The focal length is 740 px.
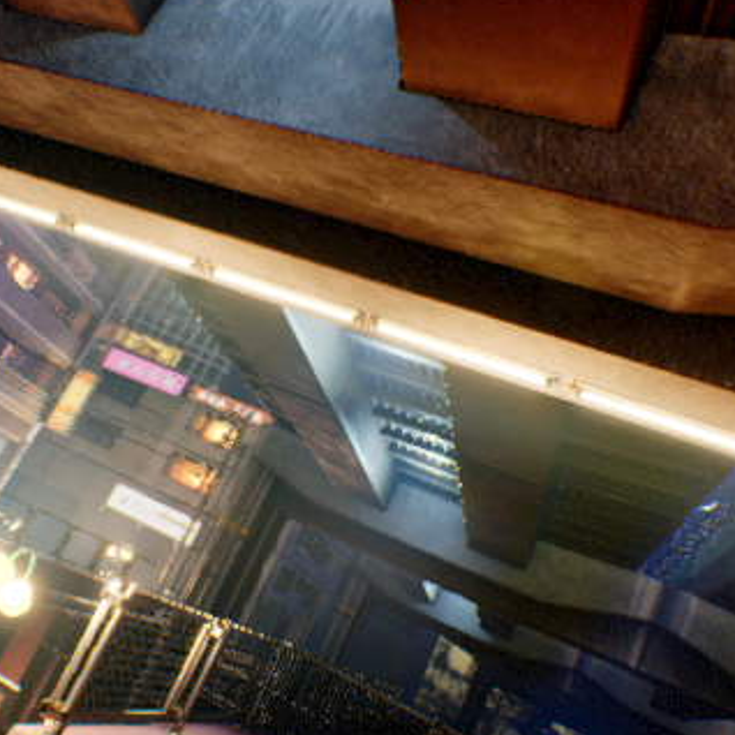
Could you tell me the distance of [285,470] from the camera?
29.5 meters

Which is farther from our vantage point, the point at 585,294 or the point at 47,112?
the point at 47,112

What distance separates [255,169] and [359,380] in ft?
39.5

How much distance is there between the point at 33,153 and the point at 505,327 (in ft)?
22.7

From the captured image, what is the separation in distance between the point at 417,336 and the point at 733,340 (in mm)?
3375

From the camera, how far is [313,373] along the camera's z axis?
17.2 m

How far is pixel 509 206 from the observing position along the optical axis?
23.7 ft

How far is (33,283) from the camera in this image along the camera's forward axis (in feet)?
111

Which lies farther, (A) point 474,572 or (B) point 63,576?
(A) point 474,572

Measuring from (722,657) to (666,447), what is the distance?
12.0 meters

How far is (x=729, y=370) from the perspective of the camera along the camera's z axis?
288 inches

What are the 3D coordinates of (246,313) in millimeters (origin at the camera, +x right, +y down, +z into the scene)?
(-2606, -1129, 15500)

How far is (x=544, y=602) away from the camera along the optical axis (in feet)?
85.4

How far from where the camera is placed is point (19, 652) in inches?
797

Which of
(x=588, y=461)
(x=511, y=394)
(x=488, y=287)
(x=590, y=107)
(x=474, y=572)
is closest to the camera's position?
(x=590, y=107)

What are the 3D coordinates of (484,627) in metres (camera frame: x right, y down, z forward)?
(7.77, 17.75, 50.44)

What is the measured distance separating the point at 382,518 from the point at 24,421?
59.3 feet

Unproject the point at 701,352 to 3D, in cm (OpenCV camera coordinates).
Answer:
(320, -13, 743)

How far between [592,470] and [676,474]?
1871 millimetres

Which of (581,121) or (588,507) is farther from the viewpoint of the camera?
(588,507)

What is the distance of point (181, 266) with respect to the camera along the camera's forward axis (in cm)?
1049

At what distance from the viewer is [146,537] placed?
41.9 m

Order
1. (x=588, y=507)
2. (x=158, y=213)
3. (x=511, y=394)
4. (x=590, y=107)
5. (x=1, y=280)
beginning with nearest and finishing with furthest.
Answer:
(x=590, y=107), (x=158, y=213), (x=511, y=394), (x=588, y=507), (x=1, y=280)
